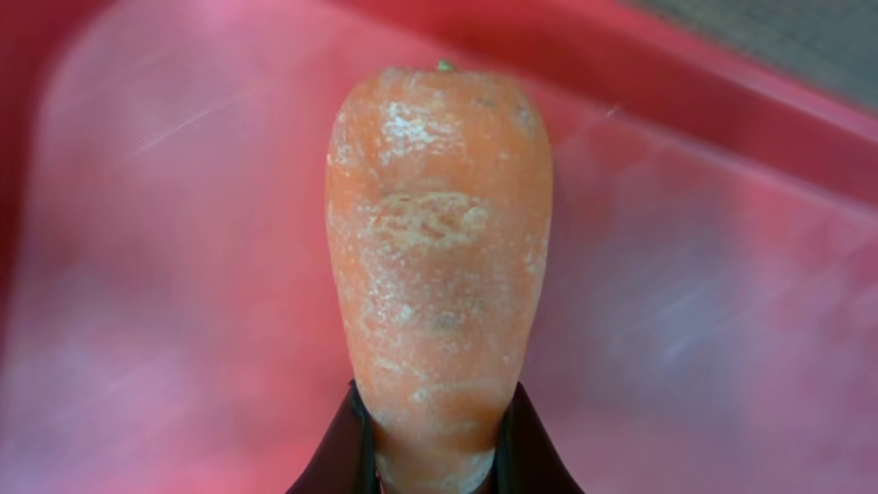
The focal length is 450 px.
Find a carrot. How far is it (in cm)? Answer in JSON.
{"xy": [441, 158], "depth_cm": 5.9}
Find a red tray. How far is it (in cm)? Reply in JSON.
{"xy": [700, 378], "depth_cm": 11.7}
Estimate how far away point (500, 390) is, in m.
0.07
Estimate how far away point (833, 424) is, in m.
0.13
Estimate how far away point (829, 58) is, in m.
0.10
